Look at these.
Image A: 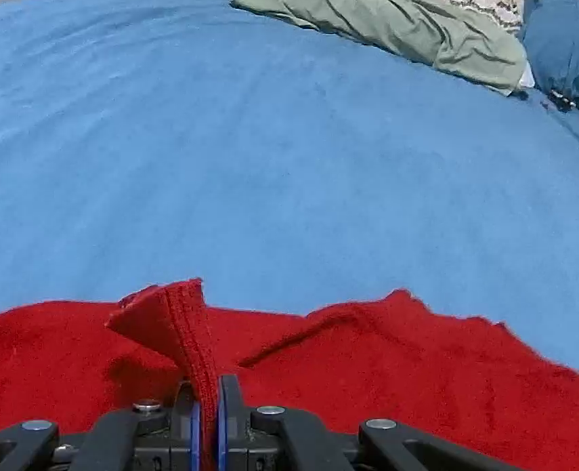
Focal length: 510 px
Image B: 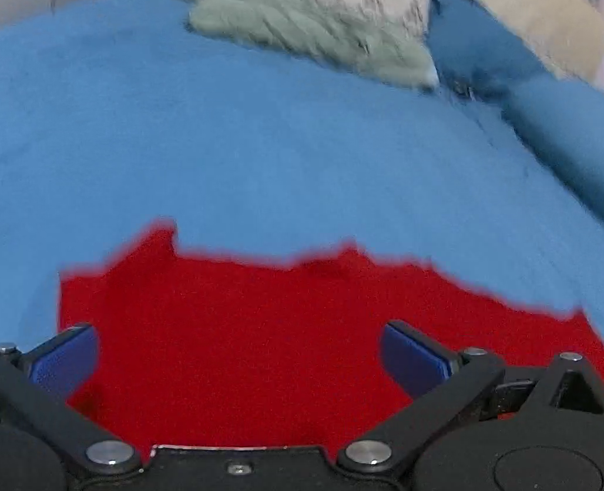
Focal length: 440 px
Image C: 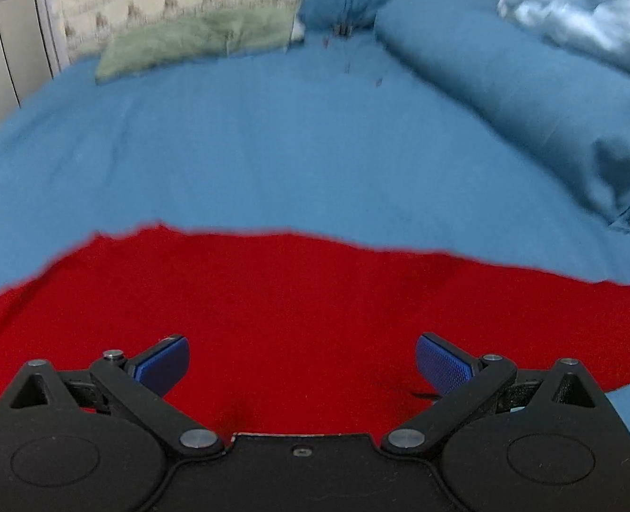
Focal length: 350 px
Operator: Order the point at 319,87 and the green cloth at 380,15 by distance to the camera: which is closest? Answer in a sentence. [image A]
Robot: From the camera's viewpoint, the closer of the point at 319,87 and the green cloth at 380,15 is the point at 319,87.
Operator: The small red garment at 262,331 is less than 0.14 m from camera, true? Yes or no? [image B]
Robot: No
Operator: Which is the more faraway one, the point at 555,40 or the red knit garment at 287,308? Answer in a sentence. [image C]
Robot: Between the point at 555,40 and the red knit garment at 287,308, the greater distance from the camera belongs to the point at 555,40.
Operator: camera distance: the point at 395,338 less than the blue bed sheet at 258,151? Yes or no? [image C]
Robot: Yes
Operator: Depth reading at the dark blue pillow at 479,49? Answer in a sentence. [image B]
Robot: The distance between the lens and the dark blue pillow at 479,49 is 1.213 m.
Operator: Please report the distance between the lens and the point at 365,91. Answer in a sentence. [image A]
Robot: The depth of the point at 365,91 is 0.664 m.
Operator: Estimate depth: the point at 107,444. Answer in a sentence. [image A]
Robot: Looking through the camera, the point at 107,444 is about 0.084 m away.
